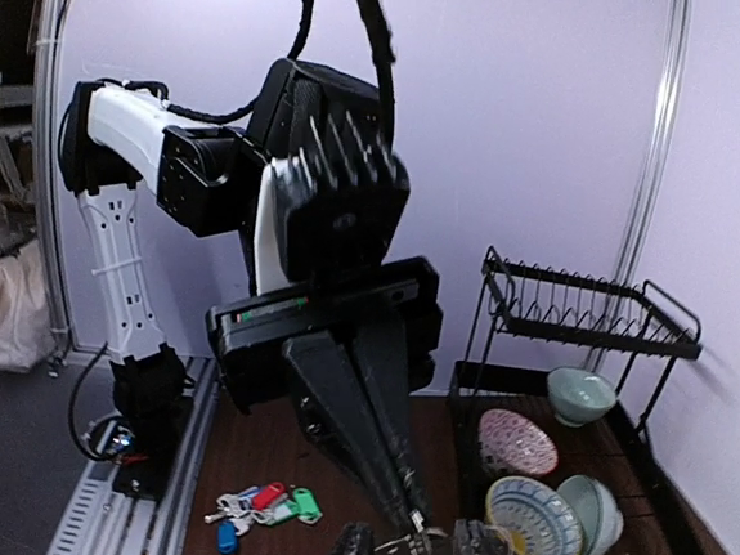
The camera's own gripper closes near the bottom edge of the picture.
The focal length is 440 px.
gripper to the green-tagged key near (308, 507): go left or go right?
left
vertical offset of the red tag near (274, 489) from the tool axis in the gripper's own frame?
down by 30.3 centimetres
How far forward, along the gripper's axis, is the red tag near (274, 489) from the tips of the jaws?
28.4 centimetres
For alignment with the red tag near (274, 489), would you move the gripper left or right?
left
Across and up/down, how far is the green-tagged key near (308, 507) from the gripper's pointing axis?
left by 11.7 centimetres / down by 31.5 centimetres
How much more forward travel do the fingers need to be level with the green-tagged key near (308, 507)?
27.0 centimetres
